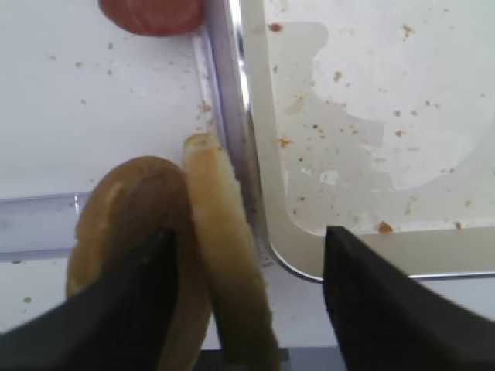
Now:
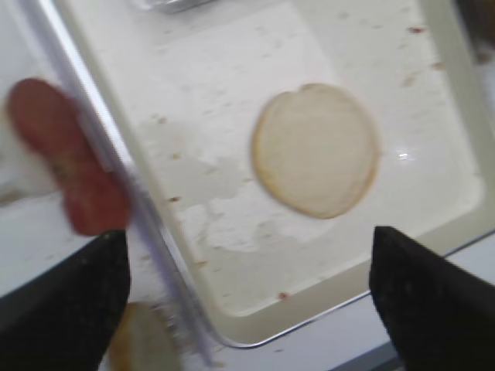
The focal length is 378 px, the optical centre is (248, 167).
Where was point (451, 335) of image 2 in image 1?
on the gripper
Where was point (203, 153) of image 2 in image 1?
out of view
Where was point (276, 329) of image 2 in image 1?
hidden
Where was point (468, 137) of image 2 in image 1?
out of view
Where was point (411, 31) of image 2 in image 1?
out of view
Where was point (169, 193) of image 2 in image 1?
[266, 15]
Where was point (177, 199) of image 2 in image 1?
[275, 28]
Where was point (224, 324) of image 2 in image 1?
[287, 235]
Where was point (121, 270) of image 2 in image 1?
on the gripper
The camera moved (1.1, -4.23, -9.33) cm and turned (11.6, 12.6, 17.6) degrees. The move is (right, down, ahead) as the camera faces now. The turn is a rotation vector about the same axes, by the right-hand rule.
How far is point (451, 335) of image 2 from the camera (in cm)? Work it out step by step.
In image 1: it moves with the camera, so can't triangulate
Depth ~ 7.8 cm
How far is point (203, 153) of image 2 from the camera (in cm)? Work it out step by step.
In image 1: out of view, so can't triangulate
Depth ~ 25.8 cm
